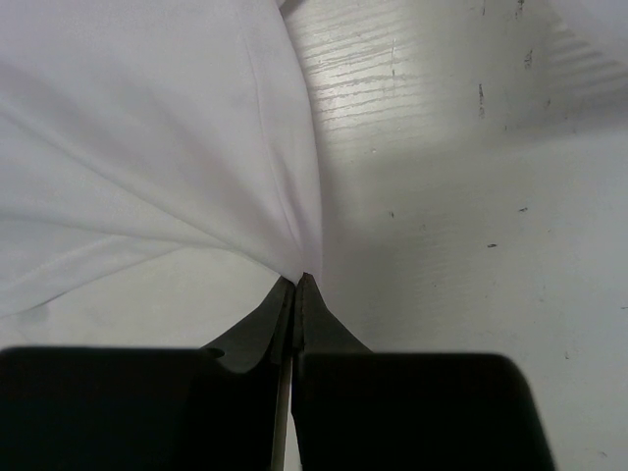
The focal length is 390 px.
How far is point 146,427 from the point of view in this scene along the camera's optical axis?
1.18 inches

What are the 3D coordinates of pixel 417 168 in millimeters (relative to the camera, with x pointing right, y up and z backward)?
(49, 35, -183)

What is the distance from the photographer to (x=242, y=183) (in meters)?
0.187

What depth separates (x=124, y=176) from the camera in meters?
0.190

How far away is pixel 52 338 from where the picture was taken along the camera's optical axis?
23.2 centimetres

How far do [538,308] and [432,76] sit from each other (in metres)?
0.127

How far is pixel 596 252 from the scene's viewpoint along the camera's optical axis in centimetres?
18.5

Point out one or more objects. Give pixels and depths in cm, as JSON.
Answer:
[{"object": "cloth", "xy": [148, 148], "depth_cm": 18.6}]

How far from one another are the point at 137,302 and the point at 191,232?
0.059 meters

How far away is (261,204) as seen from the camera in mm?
189

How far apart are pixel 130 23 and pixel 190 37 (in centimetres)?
2.8

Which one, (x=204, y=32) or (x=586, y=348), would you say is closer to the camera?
(x=204, y=32)

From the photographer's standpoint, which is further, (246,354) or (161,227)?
(161,227)

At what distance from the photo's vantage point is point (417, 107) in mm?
176

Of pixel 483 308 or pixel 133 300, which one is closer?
pixel 483 308

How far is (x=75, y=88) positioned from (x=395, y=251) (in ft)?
0.569

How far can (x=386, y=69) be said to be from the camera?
0.173 m

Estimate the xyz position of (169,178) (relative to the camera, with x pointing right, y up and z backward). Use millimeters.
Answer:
(-72, 31, -190)
